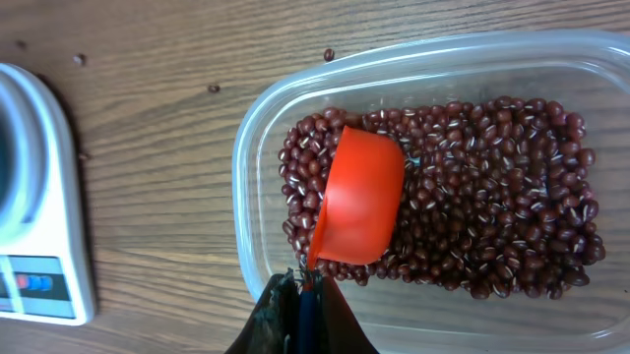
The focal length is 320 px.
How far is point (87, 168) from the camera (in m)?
0.264
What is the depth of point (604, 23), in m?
0.154
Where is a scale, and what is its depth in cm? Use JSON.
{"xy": [46, 293], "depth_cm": 26.3}
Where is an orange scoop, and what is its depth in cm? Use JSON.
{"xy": [364, 186], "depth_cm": 12.6}
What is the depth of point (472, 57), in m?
0.168
